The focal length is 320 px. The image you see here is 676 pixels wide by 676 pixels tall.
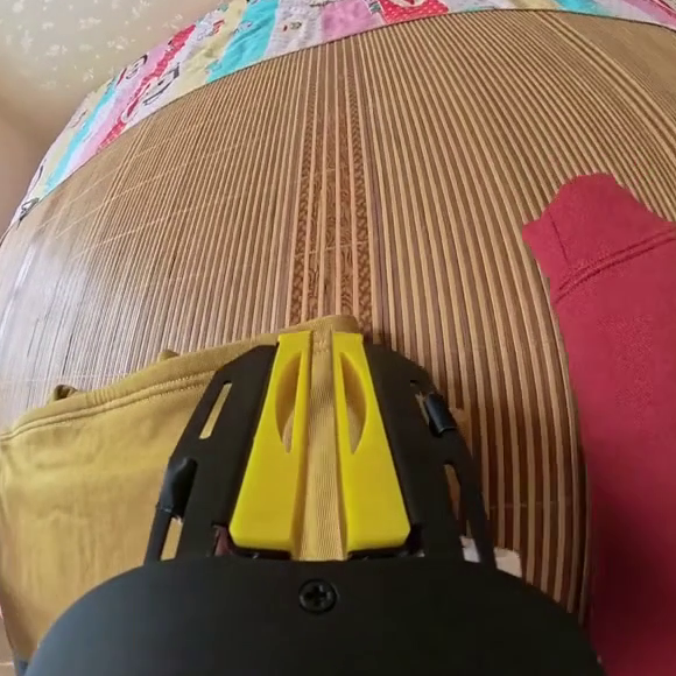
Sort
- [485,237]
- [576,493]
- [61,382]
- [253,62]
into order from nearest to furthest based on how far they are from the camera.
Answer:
1. [576,493]
2. [485,237]
3. [61,382]
4. [253,62]

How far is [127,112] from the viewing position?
629 millimetres

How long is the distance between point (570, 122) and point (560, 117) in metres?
0.012

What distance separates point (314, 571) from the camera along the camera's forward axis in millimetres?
47

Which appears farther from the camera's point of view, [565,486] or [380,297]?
[380,297]

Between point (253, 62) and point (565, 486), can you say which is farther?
point (253, 62)

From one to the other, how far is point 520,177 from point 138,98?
38.32 inches

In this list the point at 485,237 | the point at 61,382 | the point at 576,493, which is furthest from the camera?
the point at 61,382

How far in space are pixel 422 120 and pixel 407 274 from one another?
0.183 m

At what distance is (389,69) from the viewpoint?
0.331m

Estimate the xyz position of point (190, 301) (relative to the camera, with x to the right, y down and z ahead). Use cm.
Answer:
(-13.6, -3.5, 28.0)

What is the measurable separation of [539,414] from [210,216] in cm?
34.3

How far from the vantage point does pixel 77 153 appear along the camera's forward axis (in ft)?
2.214

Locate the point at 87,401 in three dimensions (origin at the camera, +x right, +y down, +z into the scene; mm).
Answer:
(-232, 59, 243)

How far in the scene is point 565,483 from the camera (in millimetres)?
148

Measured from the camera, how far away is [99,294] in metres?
0.340

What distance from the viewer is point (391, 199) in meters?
0.254

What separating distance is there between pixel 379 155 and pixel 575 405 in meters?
0.259

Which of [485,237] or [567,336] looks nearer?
[567,336]

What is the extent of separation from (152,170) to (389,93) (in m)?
0.361

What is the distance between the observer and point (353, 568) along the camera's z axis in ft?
0.158

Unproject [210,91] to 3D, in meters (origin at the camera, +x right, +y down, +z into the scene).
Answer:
(-0.225, -0.451, 0.463)

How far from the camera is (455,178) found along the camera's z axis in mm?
241
